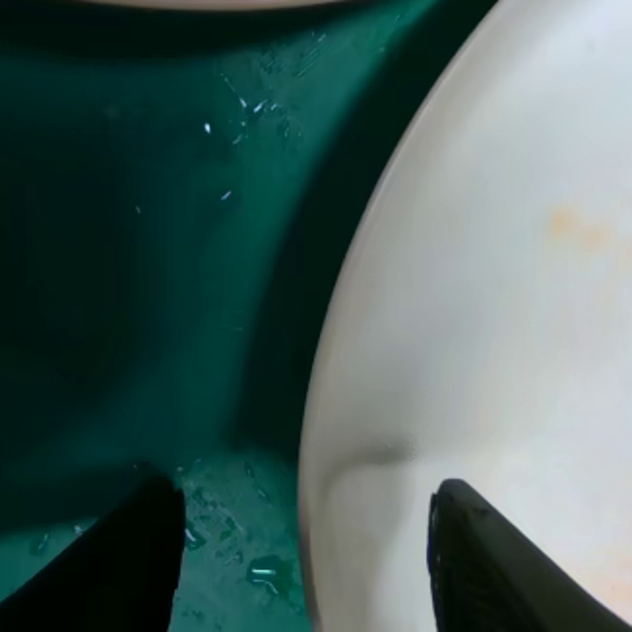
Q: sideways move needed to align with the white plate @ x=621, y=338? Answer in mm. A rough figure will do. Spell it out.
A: Right fifty-six millimetres
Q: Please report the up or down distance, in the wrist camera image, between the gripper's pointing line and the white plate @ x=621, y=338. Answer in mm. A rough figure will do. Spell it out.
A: Up fifteen millimetres
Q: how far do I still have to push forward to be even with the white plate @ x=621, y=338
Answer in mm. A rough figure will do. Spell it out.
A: Twenty-five millimetres
